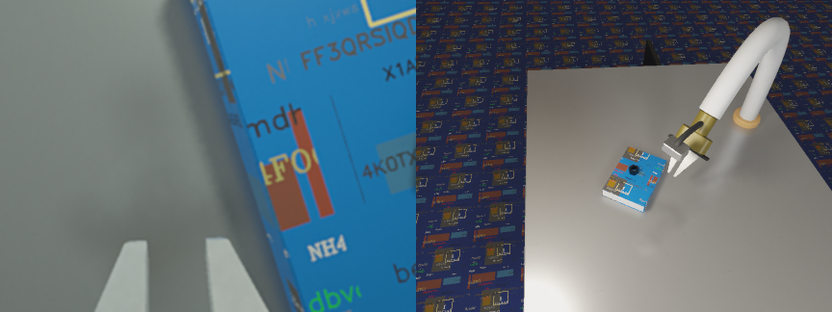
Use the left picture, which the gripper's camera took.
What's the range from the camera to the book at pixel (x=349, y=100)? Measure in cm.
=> 18 cm
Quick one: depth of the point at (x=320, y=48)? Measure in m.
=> 0.18 m
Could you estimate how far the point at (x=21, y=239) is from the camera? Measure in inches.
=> 8 in
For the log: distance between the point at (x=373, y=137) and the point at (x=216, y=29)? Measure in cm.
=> 7 cm
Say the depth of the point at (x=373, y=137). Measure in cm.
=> 18 cm
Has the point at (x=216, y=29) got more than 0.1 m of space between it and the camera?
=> yes
